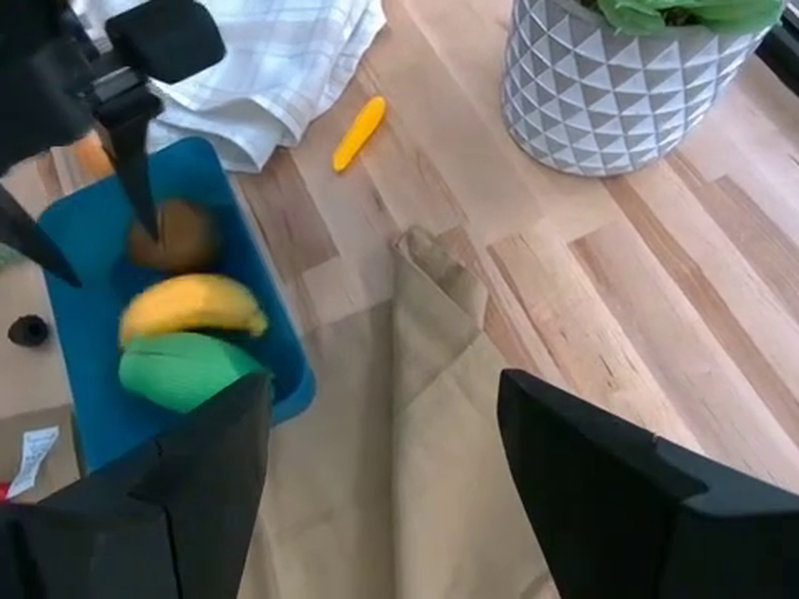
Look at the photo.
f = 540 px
### Which sits closer to the frame's right border: the small dark ball at 27,331 or the brown round toy fruit at 180,252?
the brown round toy fruit

### Compared with the spot now at the image centre, does the brown round toy fruit at 180,252 slip out of the picture earlier or later when the camera turns left?
later

